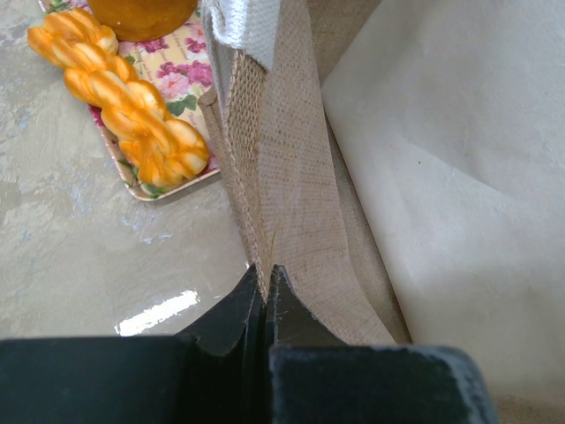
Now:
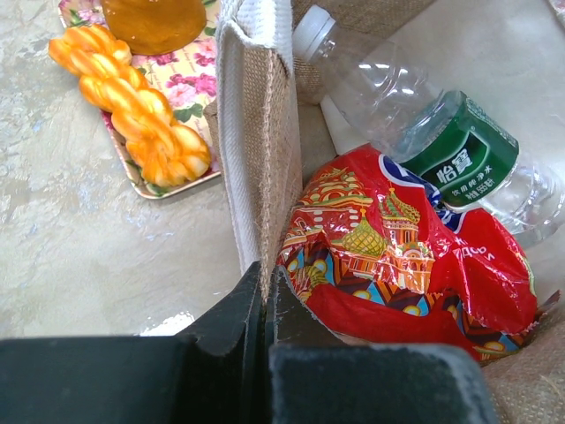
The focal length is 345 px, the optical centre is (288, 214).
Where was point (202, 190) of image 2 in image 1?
[199, 189]
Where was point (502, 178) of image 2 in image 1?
moved
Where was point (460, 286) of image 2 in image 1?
moved
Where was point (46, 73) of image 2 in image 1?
[28, 64]
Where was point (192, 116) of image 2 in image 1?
[186, 108]
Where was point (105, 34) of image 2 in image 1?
[88, 19]
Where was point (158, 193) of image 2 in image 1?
[153, 194]
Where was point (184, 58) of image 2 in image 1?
[174, 44]
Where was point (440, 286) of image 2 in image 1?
moved
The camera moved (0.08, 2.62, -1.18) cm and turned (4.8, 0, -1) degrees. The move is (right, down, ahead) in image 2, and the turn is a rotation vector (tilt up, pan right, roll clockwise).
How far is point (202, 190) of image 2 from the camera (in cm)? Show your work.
Same point in image 1: (199, 189)
Lens distortion: small
With the camera's turn undone = (199, 189) rotated by (-4.8, 0, 1) degrees = (199, 216)
Parallax in y = 216 - 190 = 26 px
Pixels from centre = 216 - 214 = 2 px
Depth = (focal length · move down - pixels from centre · move ahead) / parallax = (345 · 2.62 - 2 · (-1.18)) / 26 = (903.9 - (-2.36)) / 26 = 906.26 / 26 = 34.9 cm
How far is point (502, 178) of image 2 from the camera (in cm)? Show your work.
Same point in image 1: it moved, so can't triangulate
Depth by eye ≈ 22.2 cm
